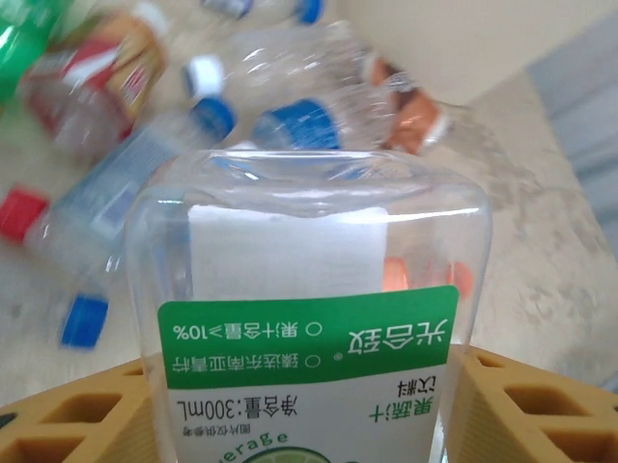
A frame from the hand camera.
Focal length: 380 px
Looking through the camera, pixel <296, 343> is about 0.062 meters away.
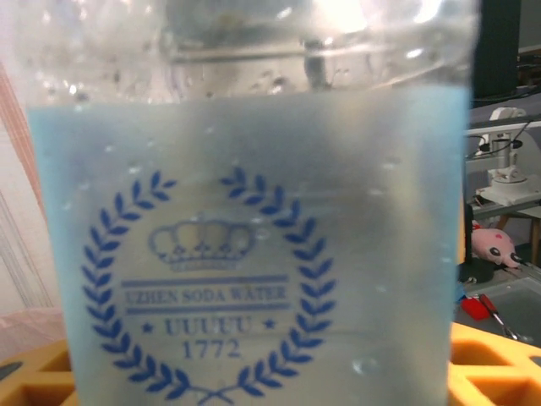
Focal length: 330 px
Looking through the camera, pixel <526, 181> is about 0.969 meters away.
